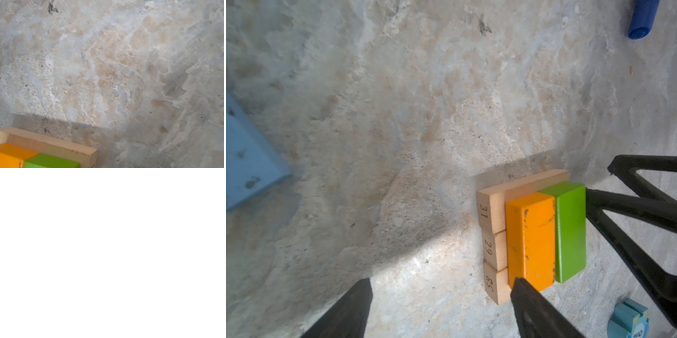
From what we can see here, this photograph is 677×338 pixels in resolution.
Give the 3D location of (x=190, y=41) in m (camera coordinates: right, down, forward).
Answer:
(0.054, -0.027, 0.110)

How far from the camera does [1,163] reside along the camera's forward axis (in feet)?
0.34

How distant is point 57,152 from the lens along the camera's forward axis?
111mm

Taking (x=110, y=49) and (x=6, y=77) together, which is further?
(x=6, y=77)

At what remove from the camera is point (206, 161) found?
100 mm

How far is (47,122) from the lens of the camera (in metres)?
0.13

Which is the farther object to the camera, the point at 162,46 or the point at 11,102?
the point at 11,102

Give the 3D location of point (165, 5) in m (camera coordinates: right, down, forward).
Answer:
(0.039, -0.052, 0.117)

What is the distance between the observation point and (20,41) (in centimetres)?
14.5

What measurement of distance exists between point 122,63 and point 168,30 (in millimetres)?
39

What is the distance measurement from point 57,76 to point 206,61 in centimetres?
10.9

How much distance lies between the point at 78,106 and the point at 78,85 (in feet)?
0.05

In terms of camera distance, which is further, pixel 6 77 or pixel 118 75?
pixel 6 77

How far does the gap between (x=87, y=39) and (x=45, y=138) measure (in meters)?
0.08

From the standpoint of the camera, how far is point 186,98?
0.11 metres

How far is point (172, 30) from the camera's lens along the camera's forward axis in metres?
0.11

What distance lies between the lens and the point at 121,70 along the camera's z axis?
0.396 ft

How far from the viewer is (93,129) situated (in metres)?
0.12

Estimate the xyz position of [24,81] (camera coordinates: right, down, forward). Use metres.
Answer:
(-0.070, -0.001, 0.140)

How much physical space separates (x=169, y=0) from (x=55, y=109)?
0.11 m

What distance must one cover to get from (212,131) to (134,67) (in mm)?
67
